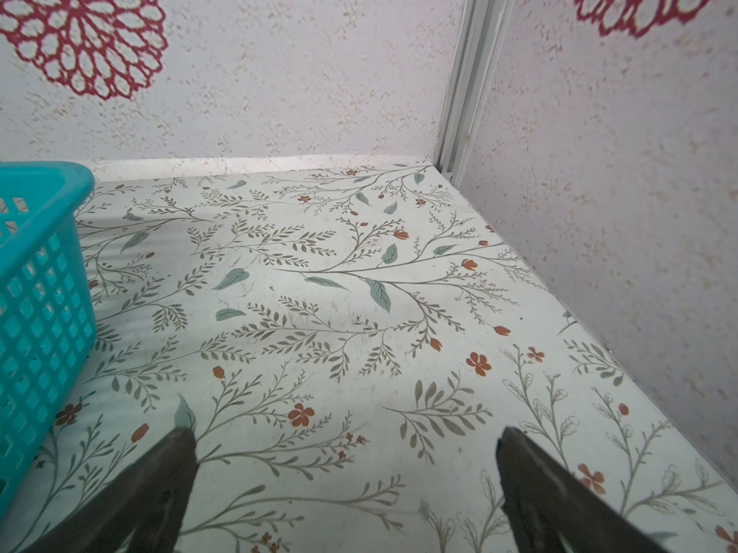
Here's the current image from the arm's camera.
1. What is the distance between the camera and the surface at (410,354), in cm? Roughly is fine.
23 cm.
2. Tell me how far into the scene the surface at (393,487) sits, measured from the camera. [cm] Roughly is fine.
17 cm.
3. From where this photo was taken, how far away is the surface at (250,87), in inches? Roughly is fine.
15 in.
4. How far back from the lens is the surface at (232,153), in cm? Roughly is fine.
43 cm.
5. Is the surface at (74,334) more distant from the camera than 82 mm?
Yes.
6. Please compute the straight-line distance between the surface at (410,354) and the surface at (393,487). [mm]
81 mm.
